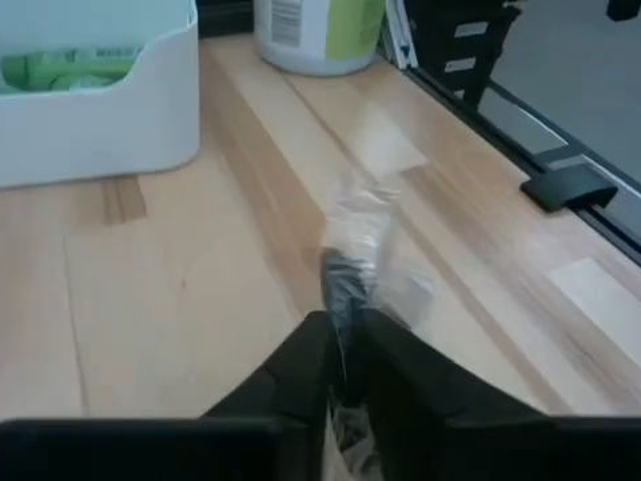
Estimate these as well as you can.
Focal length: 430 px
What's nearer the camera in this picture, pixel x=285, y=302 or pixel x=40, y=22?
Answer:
Pixel x=285, y=302.
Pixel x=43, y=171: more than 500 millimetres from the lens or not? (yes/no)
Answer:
No.
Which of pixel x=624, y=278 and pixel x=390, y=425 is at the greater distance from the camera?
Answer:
Pixel x=624, y=278.
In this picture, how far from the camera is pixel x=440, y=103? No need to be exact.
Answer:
340 millimetres.
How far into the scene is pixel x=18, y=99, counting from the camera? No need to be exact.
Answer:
198 millimetres.
